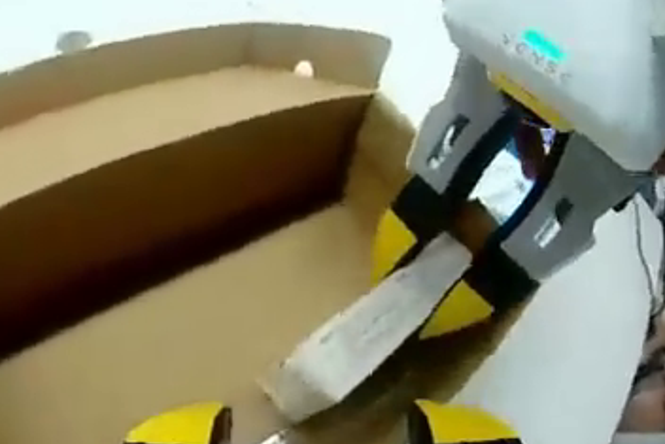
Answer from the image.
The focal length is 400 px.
### For a two-finger grasp, how wide is the tube? Round it.
0.03 m.

### Judging from the image, how far is the tube at (356, 333) from the box at (84, 218)? Round it.
0.13 m.

